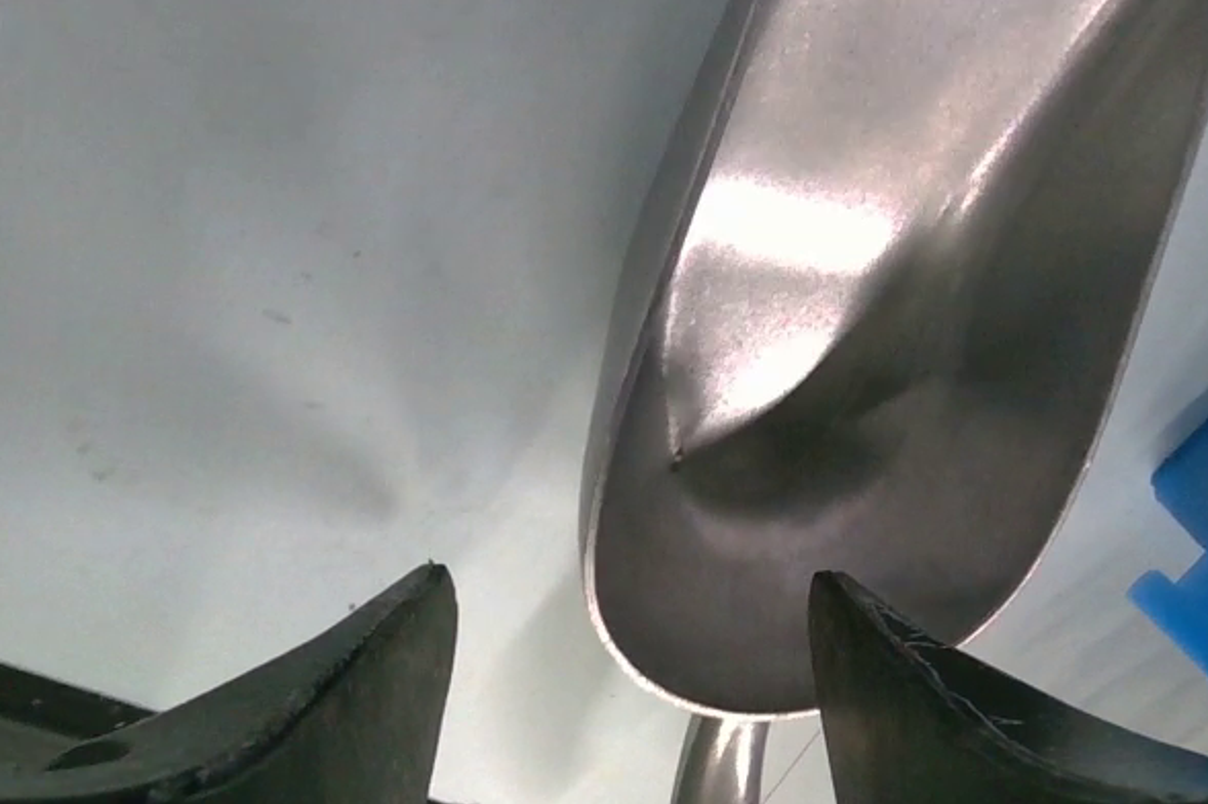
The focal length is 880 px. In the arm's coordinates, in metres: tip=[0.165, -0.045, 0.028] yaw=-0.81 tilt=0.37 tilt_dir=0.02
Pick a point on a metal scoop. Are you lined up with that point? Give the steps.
Metal scoop: at (905, 218)
Where the gripper would land: (623, 586)
Gap right in the image ≈ 0.055 m
Gap up in the image ≈ 0.051 m
Image right, in the arm's axes = (cos(yaw), sin(yaw)) = (cos(-0.81), sin(-0.81)) = (0.689, -0.724)
Image up, in the arm's axes = (-sin(yaw), cos(yaw)) = (0.724, 0.689)
Move = gap right · image right + gap up · image up = 0.055 · (0.689, -0.724) + 0.051 · (0.724, 0.689) = (0.075, -0.005) m
New position = tip + move = (0.165, -0.045) + (0.075, -0.005) = (0.240, -0.050) m
Distance to move = √(0.075² + (-0.005)²) = 0.075 m
Lined up (within 0.02 m)? 0.075 ≥ 0.02, so no
